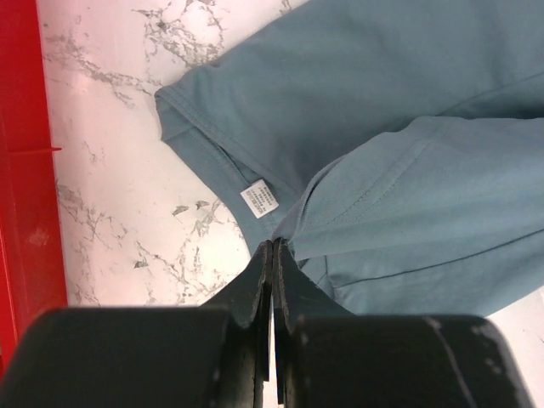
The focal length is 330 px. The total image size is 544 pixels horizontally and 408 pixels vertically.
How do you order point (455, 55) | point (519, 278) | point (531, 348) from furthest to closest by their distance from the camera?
point (531, 348)
point (519, 278)
point (455, 55)

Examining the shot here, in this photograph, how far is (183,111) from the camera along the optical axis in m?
0.246

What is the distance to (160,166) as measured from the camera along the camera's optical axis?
26.8cm

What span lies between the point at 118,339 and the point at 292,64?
241mm

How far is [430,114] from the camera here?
0.801ft

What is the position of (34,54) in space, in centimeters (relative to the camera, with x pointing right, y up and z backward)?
(-17.9, 11.1, -24.3)

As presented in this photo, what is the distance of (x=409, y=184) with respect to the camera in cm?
20.0

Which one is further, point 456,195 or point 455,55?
point 455,55

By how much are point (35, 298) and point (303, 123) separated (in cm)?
23.9

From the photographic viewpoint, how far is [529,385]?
29.4 centimetres

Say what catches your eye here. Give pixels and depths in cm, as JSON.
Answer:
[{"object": "white label", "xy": [259, 199], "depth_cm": 26.6}]

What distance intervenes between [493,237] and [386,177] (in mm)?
118

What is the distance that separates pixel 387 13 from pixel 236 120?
12.9 cm

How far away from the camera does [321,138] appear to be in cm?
25.3

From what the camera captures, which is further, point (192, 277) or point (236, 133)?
point (192, 277)

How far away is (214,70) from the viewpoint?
24.4 centimetres

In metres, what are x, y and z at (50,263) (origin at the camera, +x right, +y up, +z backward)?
(-0.184, -0.047, -0.268)

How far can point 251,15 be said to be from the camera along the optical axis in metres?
0.237
